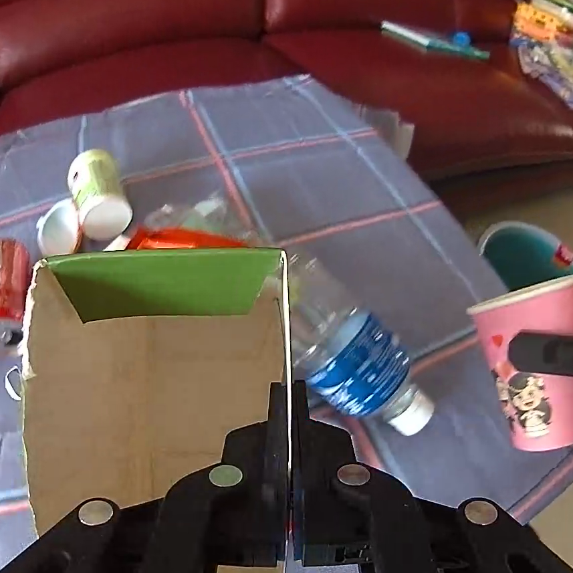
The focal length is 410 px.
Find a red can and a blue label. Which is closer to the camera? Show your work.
Red can: pixel (3, 264), depth ≈ 29.0 cm
Blue label: pixel (367, 372), depth ≈ 25.1 cm
Compare the depths: 25.1 < 29.0
Answer: blue label
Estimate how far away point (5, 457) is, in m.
0.246
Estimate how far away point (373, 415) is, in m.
0.299
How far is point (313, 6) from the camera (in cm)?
93.4
